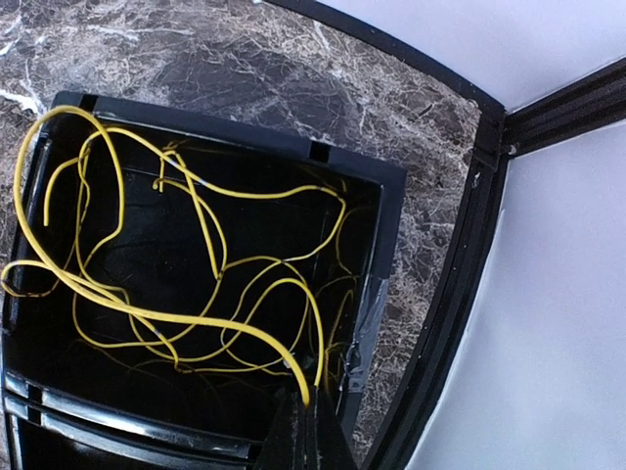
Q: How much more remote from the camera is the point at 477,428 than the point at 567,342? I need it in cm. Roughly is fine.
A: Looks like 4 centimetres.
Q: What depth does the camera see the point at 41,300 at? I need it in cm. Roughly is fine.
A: It's roughly 13 centimetres from the lens.
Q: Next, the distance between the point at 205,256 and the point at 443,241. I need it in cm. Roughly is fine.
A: Looks like 15 centimetres.
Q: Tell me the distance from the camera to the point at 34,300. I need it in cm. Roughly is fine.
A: I'd say 13 centimetres.
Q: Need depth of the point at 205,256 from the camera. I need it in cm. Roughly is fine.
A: Close to 17 centimetres.
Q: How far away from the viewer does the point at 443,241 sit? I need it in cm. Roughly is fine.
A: The camera is 21 centimetres from the point at 443,241.
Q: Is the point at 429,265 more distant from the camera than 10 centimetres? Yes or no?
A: yes
